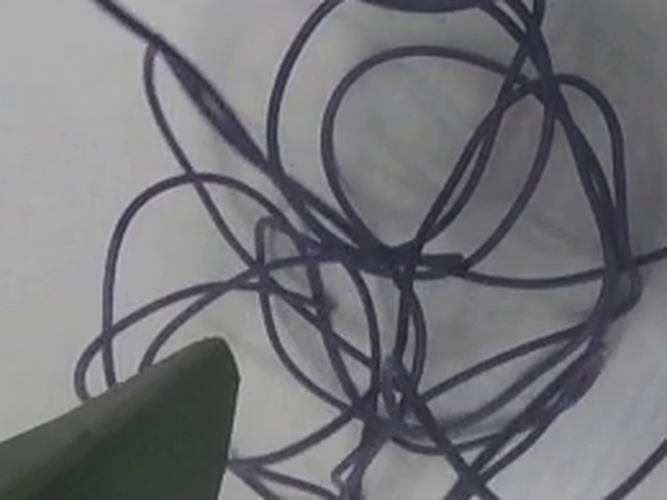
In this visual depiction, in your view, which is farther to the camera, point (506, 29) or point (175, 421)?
point (506, 29)

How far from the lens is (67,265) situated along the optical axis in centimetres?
24.4

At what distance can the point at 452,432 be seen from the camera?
195mm

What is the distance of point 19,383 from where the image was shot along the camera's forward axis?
269mm

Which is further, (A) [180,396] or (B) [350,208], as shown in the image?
(B) [350,208]

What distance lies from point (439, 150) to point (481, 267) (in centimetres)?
2.3

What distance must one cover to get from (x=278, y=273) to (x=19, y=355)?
0.09 metres

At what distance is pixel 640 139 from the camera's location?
156mm

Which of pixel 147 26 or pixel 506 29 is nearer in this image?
pixel 506 29

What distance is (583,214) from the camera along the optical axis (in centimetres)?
16.5

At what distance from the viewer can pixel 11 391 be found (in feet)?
0.89

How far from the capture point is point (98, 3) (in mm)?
213

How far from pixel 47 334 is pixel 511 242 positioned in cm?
13.0

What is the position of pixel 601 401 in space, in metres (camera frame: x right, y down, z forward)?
(0.048, 0.027, 0.174)

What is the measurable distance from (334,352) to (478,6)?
77mm

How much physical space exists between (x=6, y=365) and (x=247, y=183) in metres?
0.10

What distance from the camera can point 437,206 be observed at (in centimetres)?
18.2

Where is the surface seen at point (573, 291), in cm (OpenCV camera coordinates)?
(4.2, 0.7, 17.1)

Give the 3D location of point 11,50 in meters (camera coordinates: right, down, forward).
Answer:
(-0.069, -0.043, 0.232)

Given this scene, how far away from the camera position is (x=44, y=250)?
0.25 m

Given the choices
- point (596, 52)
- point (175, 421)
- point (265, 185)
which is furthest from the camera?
point (265, 185)

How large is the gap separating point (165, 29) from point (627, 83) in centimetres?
9.5

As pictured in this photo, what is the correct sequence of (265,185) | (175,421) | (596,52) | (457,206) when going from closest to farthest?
(175,421) < (596,52) < (457,206) < (265,185)
